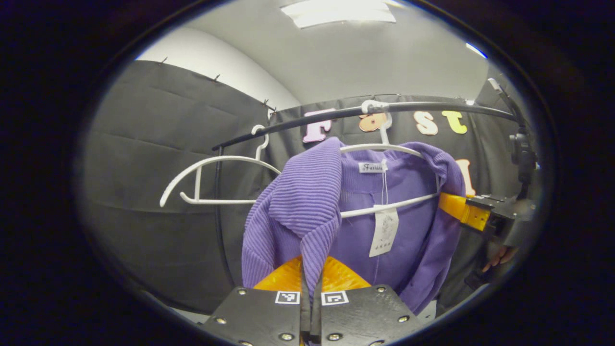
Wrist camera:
If I'm looking through this camera, how far away is the spot at x=295, y=97?
roughly 2570 millimetres
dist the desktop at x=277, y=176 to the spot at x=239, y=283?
no desktop in this image
How much distance separates the camera from the purple ribbed knit garment at x=307, y=201?
roughly 135 millimetres
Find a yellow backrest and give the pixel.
not in this picture
